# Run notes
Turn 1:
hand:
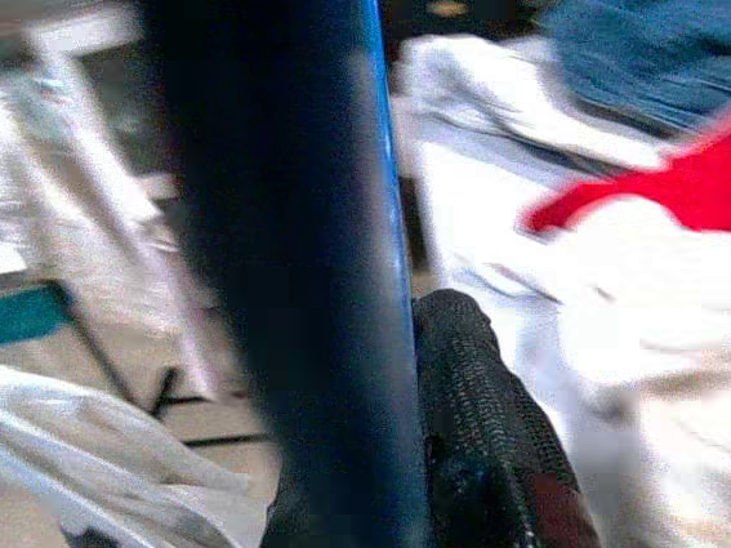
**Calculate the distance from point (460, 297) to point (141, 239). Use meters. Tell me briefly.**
approx 0.770 m

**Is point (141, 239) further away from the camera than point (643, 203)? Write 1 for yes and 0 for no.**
1

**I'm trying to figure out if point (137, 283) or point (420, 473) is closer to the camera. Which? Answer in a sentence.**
That would be point (420, 473).

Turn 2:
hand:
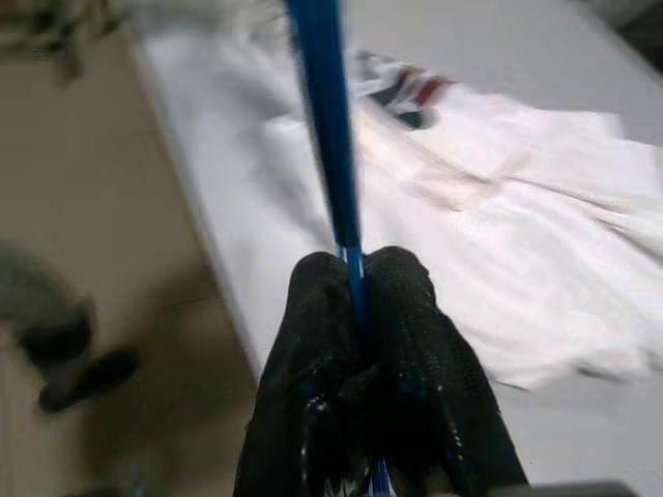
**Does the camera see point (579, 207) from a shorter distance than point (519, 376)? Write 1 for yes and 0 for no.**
0

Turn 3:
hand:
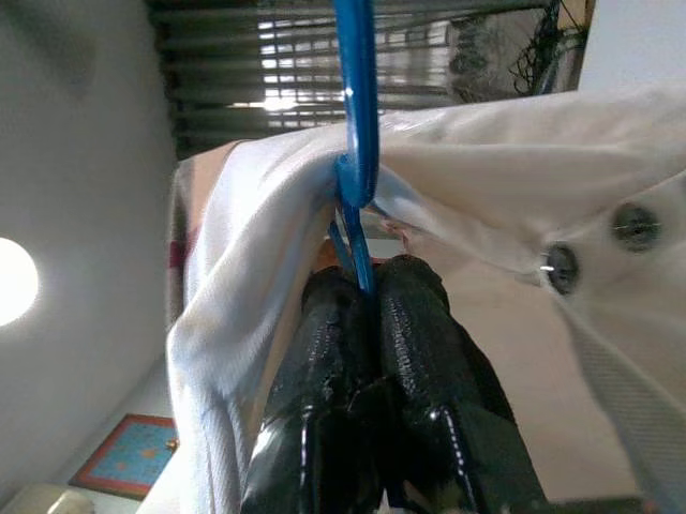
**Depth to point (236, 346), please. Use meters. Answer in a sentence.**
Point (236, 346) sits about 0.090 m away.

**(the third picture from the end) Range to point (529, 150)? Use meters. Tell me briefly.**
Depth: 0.422 m.

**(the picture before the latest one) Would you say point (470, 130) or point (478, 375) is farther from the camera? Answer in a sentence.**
Point (470, 130) is further.

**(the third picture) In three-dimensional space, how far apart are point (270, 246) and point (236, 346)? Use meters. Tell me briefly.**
Roughly 0.022 m in a straight line.

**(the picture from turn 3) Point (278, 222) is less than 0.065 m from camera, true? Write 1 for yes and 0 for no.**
0

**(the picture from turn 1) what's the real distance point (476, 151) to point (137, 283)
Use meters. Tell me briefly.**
Looks like 0.602 m.

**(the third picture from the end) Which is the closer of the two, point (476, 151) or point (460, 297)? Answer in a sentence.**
Point (460, 297) is nearer the lens.

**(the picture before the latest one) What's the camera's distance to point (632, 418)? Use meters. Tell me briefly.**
About 0.284 m from the camera.

